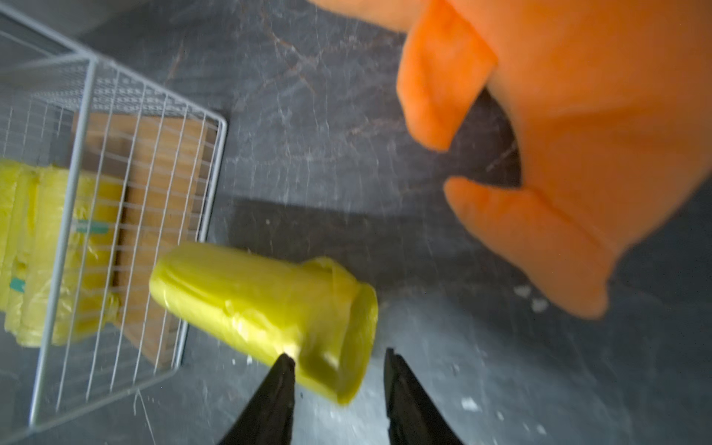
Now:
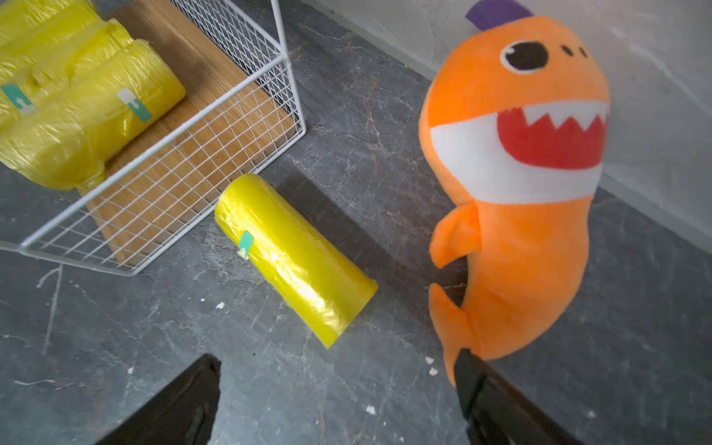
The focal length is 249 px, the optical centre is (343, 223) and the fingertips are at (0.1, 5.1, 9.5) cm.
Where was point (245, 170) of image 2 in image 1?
[197, 210]
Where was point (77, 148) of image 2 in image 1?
[71, 295]
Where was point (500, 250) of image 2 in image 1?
[531, 28]
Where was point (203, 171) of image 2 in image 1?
[176, 238]
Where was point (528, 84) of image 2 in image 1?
out of view
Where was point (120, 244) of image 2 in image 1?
[154, 351]
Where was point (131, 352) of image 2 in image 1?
[209, 441]
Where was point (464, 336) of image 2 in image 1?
[546, 230]
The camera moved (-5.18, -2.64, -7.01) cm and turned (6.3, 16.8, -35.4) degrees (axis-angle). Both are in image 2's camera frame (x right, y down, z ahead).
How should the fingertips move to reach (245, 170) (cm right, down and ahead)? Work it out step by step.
In image 1: (197, 210)
Lens distortion: small
Without the rotation = (197, 210) rotated by (-6.3, -16.8, 35.4) degrees = (123, 111)
Shift in x = 123 - 245 = -122 px
Pixels from centre = 123 - 343 = -220 px
Depth = (focal length · move right - pixels from centre · move ahead) / shift = (249 · (-5.18) - (-220) · (-7.01)) / (-122) = (-1289.82 - 1542.2) / (-122) = -2832.02 / (-122) = 23.2 cm
Right of the camera ≈ -9.1 cm
Down from the camera ≈ -4.5 cm
Offset = (right, down, depth) - fingertips = (-9.1, -4.5, 23.2) - (0.1, 5.1, 9.5) = (-9.2, -9.6, 13.7) cm
Would the fingertips close on that exact spot? no
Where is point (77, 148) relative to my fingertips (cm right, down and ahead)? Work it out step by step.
In image 1: (71, 295)
Lens distortion: small
Without the rotation = (71, 295) rotated by (-6.3, -16.8, 35.4) degrees = (-168, 71)
Shift in x = -168 - 77 = -245 px
Pixels from centre = -168 - 343 = -511 px
Depth = (focal length · move right - pixels from centre · move ahead) / shift = (249 · (-5.18) - (-511) · (-7.01)) / (-245) = (-1289.82 - 3582.11) / (-245) = -4871.93 / (-245) = 19.9 cm
Right of the camera ≈ -21.2 cm
Down from the camera ≈ -5.6 cm
Offset = (right, down, depth) - fingertips = (-21.2, -5.6, 19.9) - (0.1, 5.1, 9.5) = (-21.3, -10.7, 10.4) cm
Would the fingertips close on that exact spot? no
